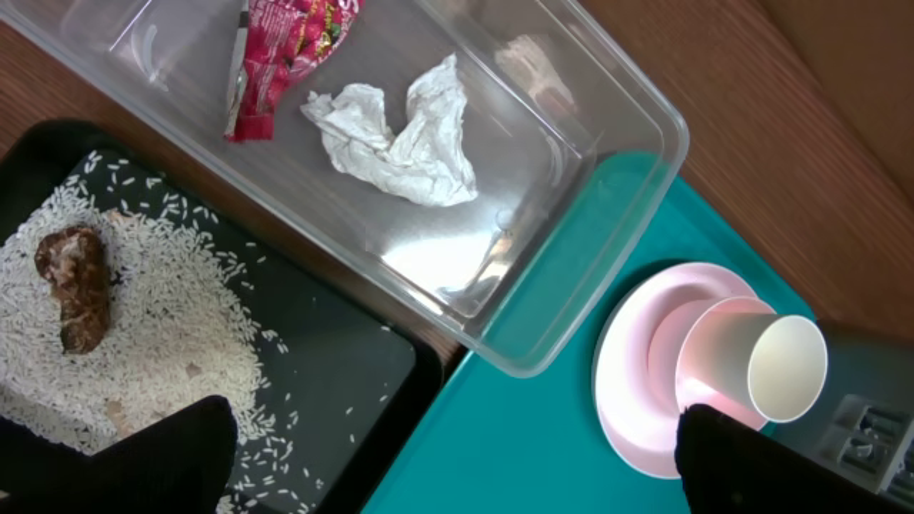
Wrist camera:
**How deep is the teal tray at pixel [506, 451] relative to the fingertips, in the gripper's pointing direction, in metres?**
0.192 metres.

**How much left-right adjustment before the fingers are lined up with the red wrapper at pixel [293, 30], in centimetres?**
Left by 9.9 centimetres.

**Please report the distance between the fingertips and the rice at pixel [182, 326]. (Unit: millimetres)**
264 millimetres.

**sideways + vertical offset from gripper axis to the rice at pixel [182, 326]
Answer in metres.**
Left by 0.175 metres, down by 0.095 metres.

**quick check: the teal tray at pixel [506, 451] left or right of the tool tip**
Right.

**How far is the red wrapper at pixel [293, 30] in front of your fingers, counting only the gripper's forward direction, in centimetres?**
23.7 centimetres.

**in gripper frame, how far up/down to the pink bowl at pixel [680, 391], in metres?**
Down by 0.179 metres.

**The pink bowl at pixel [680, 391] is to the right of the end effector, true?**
Yes.

